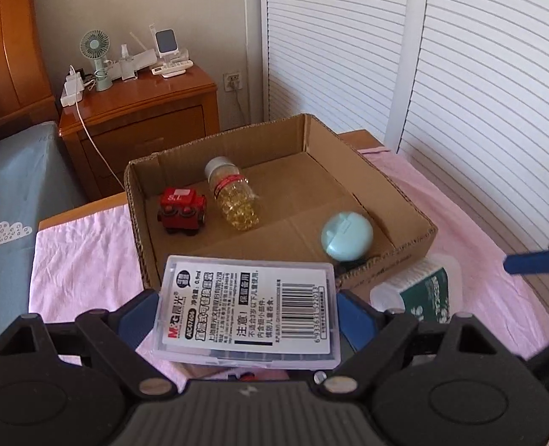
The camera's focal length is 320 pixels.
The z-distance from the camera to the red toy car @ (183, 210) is 326 millimetres.
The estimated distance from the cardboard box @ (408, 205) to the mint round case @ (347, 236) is 69 millimetres.
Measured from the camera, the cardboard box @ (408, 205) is 291 millimetres away.
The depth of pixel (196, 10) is 991 millimetres.
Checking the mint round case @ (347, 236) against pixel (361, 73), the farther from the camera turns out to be pixel (361, 73).
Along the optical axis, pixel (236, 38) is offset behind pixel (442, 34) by 684 millimetres.
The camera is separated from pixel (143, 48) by 988 millimetres.
